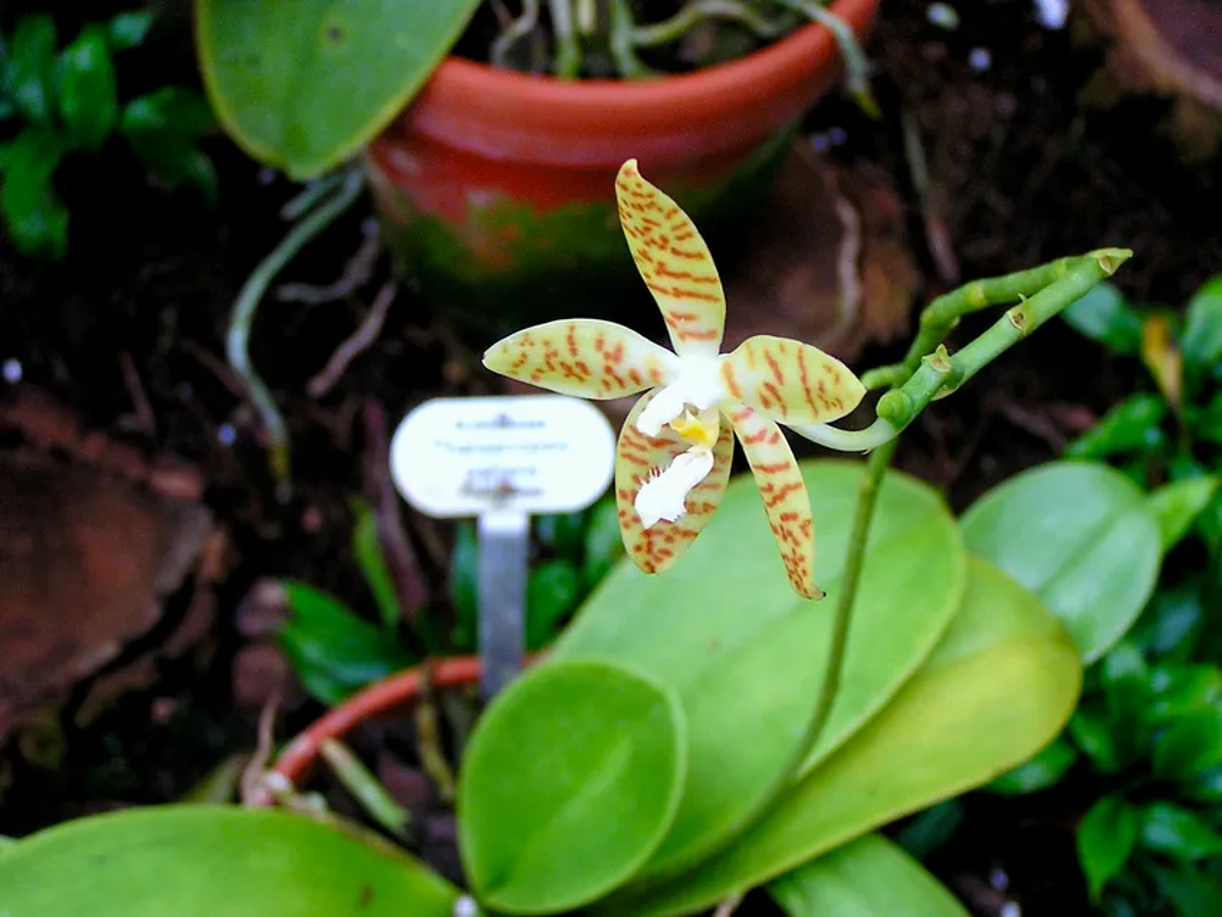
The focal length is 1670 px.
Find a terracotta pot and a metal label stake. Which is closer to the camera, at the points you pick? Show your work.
Terracotta pot: at (370, 710), depth ≈ 44.9 cm
Metal label stake: at (503, 490), depth ≈ 40.6 cm
Comparison: 40.6 < 44.9
Closer to the camera: metal label stake
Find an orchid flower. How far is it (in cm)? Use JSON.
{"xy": [690, 393], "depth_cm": 31.6}
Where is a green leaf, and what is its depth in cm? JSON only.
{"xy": [774, 637], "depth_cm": 41.2}
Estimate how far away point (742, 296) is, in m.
0.548
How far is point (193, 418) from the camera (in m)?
0.570
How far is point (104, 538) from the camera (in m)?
0.497
